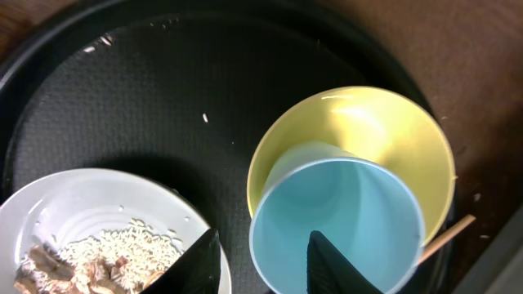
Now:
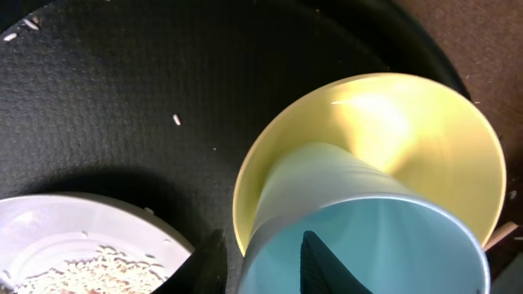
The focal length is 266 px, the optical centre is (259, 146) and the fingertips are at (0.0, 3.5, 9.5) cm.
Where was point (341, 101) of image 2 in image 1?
[334, 110]
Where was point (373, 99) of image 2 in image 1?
[357, 109]
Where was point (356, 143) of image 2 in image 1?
[346, 143]
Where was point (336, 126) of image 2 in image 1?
[330, 129]
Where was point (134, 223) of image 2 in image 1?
[162, 199]
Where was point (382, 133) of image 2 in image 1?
[365, 137]
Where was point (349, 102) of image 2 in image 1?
[341, 111]
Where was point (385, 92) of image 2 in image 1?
[366, 103]
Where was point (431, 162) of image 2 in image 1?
[403, 162]
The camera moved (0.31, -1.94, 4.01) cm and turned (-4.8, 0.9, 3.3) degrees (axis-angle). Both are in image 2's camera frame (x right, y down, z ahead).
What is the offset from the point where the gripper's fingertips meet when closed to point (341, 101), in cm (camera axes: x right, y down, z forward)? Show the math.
In image 1: (334, 110)
Lens distortion: small
Without the rotation = (334, 110) rotated by (4.8, -0.9, -3.3) degrees = (328, 83)
Parallax in y = 83 − 101 = -18 px
Pixels from centre = 83 − 146 = -63 px
Depth = (focal length × move down − pixels from centre × move ahead) ÷ parallax = (266 × (-1.94) − (-63) × 4.01) ÷ (-18) = (-516.04 − (-252.63)) ÷ (-18) = -263.41 ÷ (-18) = 14.6 cm
Right of the camera = (x − centre x) × depth ÷ focal length = (341 − 259) × 14.6 ÷ 266 = 4.5 cm
Down from the camera = (y − centre y) × depth ÷ focal length = (101 − 146) × 14.6 ÷ 266 = -2.5 cm
From the fingertips = (right, down, depth) − fingertips = (4.5, -2.5, 14.6) − (0.0, 3.5, 9.5) = (4.5, -6.0, 5.1) cm
Between the fingers? no
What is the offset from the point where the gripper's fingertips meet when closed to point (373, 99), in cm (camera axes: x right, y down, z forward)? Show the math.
In image 1: (357, 109)
Lens distortion: small
Without the rotation = (357, 109) rotated by (4.8, -0.9, -3.3) degrees = (351, 81)
Parallax in x = 351 − 373 = -22 px
Pixels from centre = 351 − 259 = 92 px
Depth = (focal length × move right − pixels from centre × move ahead) ÷ parallax = (266 × 0.31 − 92 × 4.01) ÷ (-22) = (82.46 − 368.92) ÷ (-22) = -286.46 ÷ (-22) = 13.0 cm
Right of the camera = (x − centre x) × depth ÷ focal length = (373 − 259) × 13.0 ÷ 266 = 5.6 cm
Down from the camera = (y − centre y) × depth ÷ focal length = (99 − 146) × 13.0 ÷ 266 = -2.3 cm
From the fingertips = (right, down, depth) − fingertips = (5.6, -2.3, 13.0) − (0.0, 3.5, 9.5) = (5.6, -5.8, 3.5) cm
Between the fingers? no
